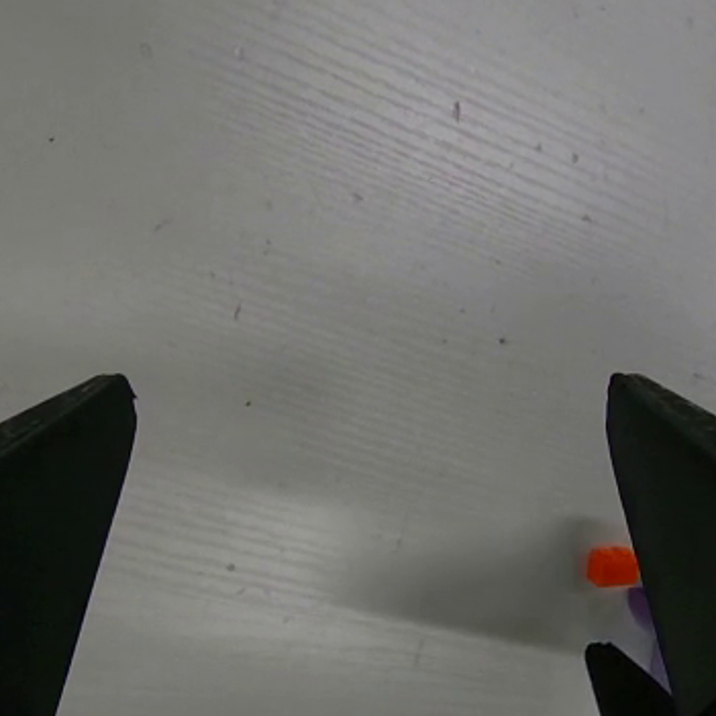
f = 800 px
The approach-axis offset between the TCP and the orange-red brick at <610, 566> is 2.3 cm.
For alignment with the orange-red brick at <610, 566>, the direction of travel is right.
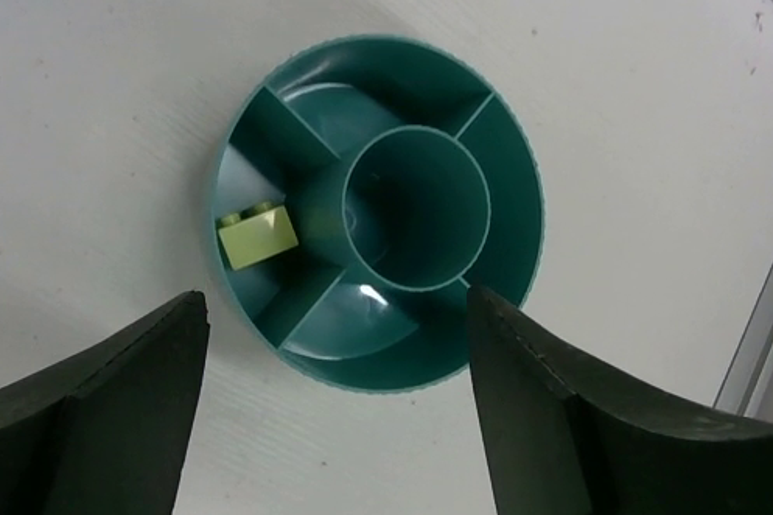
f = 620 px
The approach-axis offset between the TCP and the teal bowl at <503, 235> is 10.6 cm.
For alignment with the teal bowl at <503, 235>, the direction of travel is right.
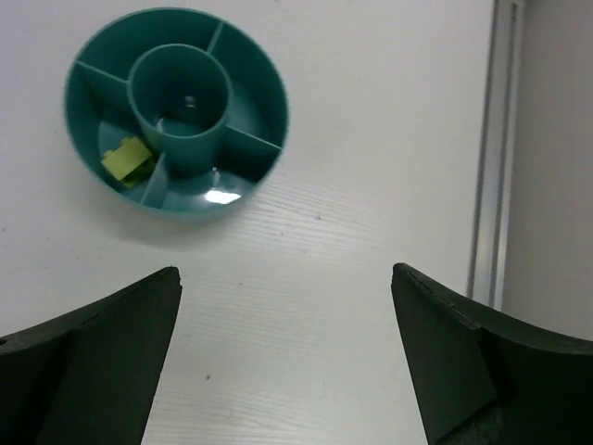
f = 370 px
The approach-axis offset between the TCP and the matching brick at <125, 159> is 12.8 cm.
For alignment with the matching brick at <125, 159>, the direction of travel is left.
